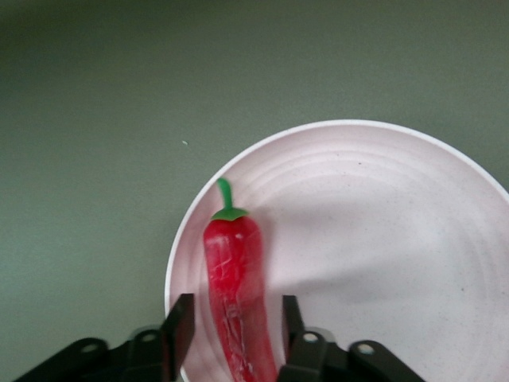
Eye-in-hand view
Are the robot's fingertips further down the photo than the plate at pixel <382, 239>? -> Yes.
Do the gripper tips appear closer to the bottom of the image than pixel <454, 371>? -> No.
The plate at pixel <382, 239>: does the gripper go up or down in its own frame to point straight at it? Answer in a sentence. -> In the gripper frame, pointing straight at the plate at pixel <382, 239> requires the gripper to move up.
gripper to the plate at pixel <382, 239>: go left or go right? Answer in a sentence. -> Relative to the end effector, the plate at pixel <382, 239> falls on the right.
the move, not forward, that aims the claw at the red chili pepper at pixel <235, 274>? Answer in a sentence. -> The end effector points straight at the red chili pepper at pixel <235, 274> after shifting 0.00 metres left and 0.02 metres up.
